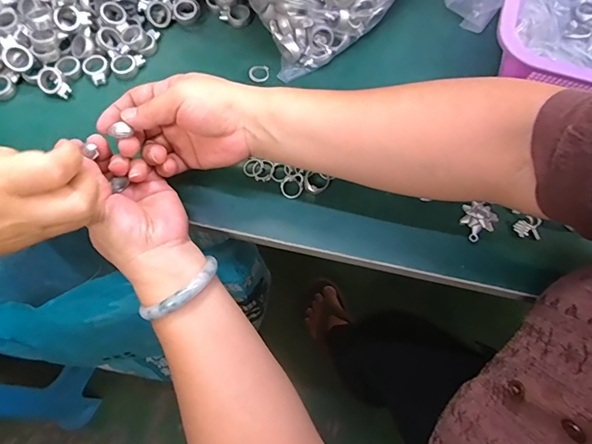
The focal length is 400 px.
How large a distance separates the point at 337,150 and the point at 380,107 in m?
0.04

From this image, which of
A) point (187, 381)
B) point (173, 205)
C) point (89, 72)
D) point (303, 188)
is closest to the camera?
point (187, 381)

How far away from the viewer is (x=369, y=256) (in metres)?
0.37

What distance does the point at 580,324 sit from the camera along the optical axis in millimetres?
250

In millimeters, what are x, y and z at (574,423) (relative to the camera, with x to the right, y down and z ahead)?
(154, 111, 222)

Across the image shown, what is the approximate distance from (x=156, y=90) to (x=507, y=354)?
1.119 ft

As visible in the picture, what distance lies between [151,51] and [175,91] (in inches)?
6.85

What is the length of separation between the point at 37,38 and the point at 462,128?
414mm

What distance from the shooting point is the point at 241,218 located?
1.228ft

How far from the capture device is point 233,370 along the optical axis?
291 millimetres

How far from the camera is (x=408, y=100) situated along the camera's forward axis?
11.54 inches

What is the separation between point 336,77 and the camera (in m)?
0.43

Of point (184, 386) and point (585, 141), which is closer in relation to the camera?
point (585, 141)

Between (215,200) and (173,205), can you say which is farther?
(215,200)

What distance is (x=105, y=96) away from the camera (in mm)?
420

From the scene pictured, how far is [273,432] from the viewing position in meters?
0.28

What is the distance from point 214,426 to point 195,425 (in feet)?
0.06

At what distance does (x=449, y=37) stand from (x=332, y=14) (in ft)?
0.48

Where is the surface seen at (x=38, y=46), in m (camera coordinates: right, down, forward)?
(-0.258, -0.177, 0.404)

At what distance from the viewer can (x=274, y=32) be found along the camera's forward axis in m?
0.41

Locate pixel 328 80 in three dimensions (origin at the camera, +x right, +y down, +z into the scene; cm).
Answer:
(3.5, -15.2, 43.3)

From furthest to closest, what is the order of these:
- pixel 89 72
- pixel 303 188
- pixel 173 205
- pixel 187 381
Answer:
pixel 89 72, pixel 303 188, pixel 173 205, pixel 187 381

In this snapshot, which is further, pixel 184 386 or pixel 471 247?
pixel 471 247
